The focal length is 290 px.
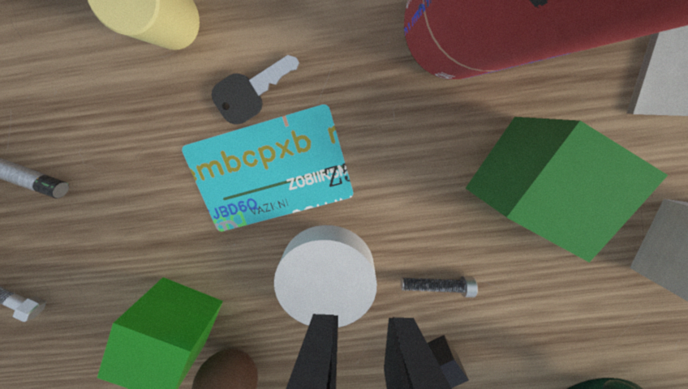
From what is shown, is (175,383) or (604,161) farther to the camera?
(175,383)

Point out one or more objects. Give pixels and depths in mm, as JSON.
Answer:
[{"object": "cube", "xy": [159, 337], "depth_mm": 150}, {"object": "bolt", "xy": [442, 285], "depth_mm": 173}, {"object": "card", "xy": [270, 168], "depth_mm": 162}, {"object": "block", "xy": [448, 361], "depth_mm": 177}, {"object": "cylinder", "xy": [326, 275], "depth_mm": 160}, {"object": "key", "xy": [248, 91], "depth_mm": 147}]

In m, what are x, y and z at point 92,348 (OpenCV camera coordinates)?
(-0.179, 0.110, 0.204)

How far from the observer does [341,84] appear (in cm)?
14.9

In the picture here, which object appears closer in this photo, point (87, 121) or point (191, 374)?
point (87, 121)

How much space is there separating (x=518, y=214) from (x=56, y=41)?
0.237 m

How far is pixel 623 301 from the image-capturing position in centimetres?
18.5

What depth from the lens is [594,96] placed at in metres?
0.149

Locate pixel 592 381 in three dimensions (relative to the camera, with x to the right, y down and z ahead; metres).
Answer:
(0.177, 0.133, 0.203)

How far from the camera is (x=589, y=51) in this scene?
143 mm

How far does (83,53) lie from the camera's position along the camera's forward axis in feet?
0.481

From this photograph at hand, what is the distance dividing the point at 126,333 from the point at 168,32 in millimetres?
149

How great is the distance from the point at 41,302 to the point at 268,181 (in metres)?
0.176

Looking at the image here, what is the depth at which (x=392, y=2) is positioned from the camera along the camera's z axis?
0.138 metres

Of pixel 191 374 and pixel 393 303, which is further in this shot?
pixel 191 374

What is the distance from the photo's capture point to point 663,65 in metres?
0.140

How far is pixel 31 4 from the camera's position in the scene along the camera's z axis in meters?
0.140

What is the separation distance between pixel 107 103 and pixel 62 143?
1.48 inches
